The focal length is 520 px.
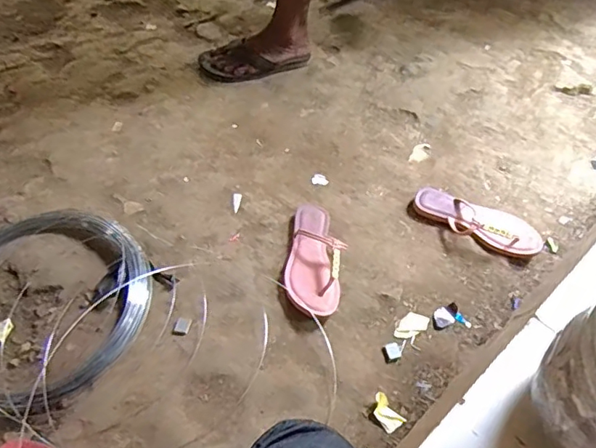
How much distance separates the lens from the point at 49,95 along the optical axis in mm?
1093

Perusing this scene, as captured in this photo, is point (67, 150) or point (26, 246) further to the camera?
point (67, 150)

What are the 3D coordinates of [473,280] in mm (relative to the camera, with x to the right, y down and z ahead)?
(299, 96, 890)

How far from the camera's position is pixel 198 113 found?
42.72 inches

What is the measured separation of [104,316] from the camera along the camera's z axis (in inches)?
32.30

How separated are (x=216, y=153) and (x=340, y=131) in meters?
0.263

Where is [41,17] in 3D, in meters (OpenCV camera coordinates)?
(-0.636, -0.513, 1.283)

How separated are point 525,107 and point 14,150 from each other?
1067mm

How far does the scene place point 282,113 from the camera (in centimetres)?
111.6

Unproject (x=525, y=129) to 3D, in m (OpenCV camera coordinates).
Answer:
(0.479, -0.197, 1.102)

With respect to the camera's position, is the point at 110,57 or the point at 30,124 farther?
the point at 110,57

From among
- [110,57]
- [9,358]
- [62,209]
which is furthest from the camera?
[110,57]

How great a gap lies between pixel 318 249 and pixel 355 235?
0.086 meters

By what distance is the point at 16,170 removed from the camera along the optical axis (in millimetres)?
991

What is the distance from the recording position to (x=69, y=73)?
1.132m

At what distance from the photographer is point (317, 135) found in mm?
1084

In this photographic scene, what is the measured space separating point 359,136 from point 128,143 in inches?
18.43

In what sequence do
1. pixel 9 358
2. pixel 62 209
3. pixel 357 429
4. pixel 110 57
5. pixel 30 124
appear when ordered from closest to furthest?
pixel 357 429 < pixel 9 358 < pixel 62 209 < pixel 30 124 < pixel 110 57

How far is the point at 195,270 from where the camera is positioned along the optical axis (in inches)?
33.88

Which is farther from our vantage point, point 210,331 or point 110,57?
point 110,57

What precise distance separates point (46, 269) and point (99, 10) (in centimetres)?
75.6

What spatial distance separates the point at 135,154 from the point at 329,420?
616mm

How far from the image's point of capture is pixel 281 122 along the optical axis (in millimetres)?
1100
